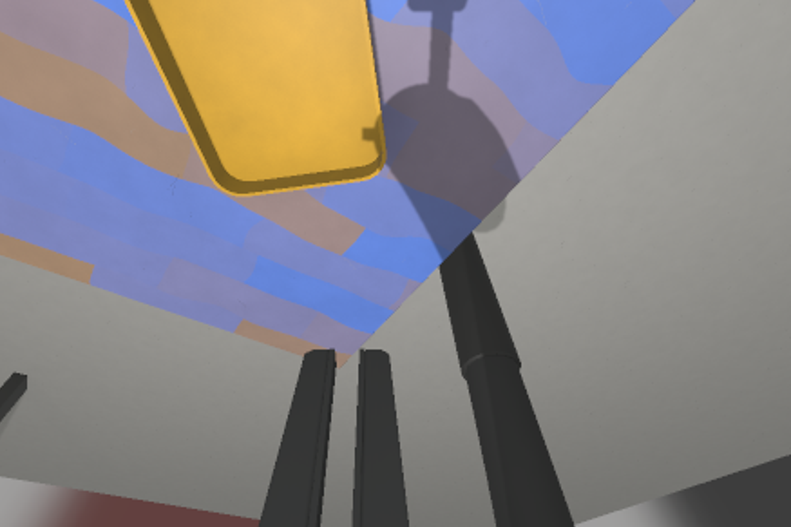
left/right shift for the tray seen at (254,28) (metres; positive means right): -0.087
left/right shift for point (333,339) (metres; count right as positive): -0.055
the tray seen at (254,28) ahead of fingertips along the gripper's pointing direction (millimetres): 261
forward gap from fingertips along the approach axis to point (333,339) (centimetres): 26.0
